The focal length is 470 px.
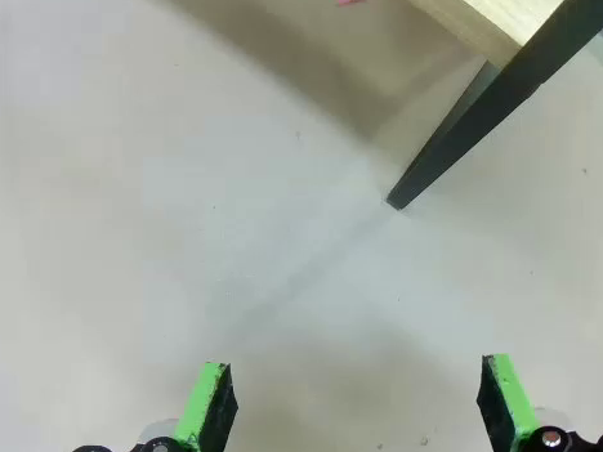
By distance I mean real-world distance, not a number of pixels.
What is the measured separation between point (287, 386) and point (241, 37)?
216 mm

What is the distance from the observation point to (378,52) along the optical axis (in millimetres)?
280

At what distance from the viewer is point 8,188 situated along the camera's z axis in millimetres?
278

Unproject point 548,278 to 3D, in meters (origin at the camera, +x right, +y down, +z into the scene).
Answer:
(0.145, 0.031, 0.250)

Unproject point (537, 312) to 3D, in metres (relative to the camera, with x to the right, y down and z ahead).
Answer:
(0.137, 0.050, 0.247)

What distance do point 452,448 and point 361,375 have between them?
0.070 meters

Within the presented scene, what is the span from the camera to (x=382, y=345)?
24.9 centimetres

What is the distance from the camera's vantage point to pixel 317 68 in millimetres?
280

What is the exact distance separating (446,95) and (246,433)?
0.231 metres

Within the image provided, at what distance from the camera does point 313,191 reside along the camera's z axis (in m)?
0.266

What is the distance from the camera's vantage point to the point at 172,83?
0.930 ft

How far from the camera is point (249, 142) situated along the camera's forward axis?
273mm

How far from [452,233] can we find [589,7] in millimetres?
169

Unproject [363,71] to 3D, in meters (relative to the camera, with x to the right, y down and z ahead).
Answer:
(0.038, -0.096, 0.278)

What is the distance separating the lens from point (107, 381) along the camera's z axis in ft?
0.831

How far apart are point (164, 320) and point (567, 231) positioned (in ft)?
0.804

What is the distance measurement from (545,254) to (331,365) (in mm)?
141

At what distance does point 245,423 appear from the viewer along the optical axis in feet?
0.805
